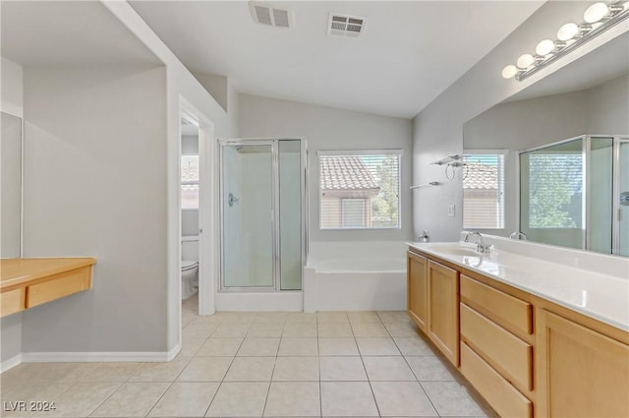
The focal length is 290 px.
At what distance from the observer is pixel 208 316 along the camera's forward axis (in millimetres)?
3154

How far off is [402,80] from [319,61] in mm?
913

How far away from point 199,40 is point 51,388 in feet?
9.95

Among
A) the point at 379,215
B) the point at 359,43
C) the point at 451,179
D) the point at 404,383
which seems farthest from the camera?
the point at 379,215

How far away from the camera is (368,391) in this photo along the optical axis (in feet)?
5.96

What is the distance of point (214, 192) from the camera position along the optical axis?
328cm

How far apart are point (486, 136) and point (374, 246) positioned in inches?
88.3

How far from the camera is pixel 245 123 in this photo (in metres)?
4.28

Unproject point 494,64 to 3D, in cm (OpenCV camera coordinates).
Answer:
(146, -117, 237)

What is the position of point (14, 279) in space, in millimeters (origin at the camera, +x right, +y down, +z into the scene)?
(-1638, 386, 1596)

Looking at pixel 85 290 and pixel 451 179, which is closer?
pixel 85 290

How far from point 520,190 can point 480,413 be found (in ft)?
4.77

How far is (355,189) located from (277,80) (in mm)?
1834

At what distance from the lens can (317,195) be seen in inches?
170

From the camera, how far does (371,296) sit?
3230 millimetres

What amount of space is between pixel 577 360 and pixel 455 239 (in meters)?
1.98

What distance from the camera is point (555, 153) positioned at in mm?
1792

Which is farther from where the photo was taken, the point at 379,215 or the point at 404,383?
the point at 379,215

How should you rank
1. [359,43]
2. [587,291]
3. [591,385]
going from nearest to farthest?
[591,385] → [587,291] → [359,43]

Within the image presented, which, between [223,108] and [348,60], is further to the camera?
[223,108]

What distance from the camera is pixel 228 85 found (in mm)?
3746

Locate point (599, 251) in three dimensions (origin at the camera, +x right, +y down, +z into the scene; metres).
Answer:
(1.48, 0.22, 1.52)

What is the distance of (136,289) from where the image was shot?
2211 millimetres
